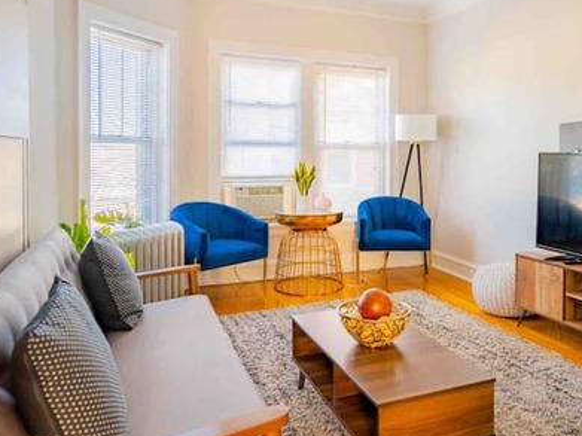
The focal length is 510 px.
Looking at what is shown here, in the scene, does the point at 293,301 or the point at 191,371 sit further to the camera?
the point at 293,301

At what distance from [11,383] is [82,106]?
309 cm

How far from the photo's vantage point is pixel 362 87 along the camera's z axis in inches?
218

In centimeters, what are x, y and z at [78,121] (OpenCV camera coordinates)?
(-147, -69, 395)

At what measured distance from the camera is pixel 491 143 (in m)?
4.54

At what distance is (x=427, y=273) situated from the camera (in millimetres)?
5235

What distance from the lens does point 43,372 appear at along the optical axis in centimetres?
123

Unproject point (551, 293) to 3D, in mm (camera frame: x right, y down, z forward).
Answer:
(1749, 509, 3143)

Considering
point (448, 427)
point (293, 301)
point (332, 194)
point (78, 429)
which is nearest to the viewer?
point (78, 429)

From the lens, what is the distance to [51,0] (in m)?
3.54

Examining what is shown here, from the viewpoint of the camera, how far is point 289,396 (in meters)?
2.59

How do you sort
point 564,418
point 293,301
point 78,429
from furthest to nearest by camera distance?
point 293,301, point 564,418, point 78,429

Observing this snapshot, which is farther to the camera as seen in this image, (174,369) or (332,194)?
(332,194)

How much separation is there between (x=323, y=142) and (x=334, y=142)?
0.40 feet

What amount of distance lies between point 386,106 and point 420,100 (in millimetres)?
436

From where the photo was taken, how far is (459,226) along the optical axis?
16.8ft

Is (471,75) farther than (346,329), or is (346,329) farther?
(471,75)

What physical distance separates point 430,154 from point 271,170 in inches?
70.4

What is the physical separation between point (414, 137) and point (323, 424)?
11.6 feet

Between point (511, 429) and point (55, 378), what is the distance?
184 cm

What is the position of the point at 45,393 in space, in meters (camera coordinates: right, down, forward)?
(-0.52, 0.39, 1.23)

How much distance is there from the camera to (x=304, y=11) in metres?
5.21

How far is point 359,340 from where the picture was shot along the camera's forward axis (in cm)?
213
